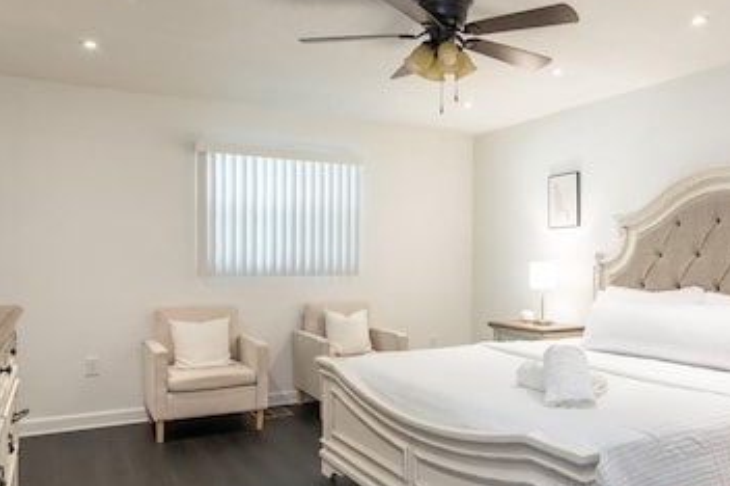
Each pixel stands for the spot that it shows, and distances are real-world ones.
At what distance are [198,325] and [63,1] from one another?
95.0 inches

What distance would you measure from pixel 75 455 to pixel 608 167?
13.8 ft

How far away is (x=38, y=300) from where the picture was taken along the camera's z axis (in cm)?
468

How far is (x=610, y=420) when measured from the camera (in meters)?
2.17

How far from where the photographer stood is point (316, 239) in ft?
18.2

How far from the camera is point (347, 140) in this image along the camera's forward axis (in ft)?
18.6

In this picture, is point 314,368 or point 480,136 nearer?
point 314,368

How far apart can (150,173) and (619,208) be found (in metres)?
3.62

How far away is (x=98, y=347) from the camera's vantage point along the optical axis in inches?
190

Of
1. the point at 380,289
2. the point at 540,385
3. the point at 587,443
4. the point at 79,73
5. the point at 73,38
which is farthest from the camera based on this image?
the point at 380,289

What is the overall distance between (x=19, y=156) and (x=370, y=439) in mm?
3291

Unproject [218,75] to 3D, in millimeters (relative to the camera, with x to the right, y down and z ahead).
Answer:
(-981, -1146, 4416)

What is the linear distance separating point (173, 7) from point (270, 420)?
3.05 meters

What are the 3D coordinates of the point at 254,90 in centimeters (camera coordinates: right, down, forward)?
(-81, -114, 478)

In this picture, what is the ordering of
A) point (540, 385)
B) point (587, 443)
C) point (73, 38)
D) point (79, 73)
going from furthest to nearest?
point (79, 73) > point (73, 38) > point (540, 385) > point (587, 443)

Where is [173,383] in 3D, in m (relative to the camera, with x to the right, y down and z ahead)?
(-1.27, 0.95, 4.34)

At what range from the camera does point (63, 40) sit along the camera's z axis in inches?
149

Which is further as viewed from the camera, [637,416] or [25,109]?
[25,109]

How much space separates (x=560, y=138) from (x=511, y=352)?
2257 mm

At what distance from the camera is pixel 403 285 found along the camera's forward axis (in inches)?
234

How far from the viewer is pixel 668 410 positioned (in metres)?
2.27

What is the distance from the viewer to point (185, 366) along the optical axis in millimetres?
4635

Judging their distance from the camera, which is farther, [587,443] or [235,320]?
[235,320]
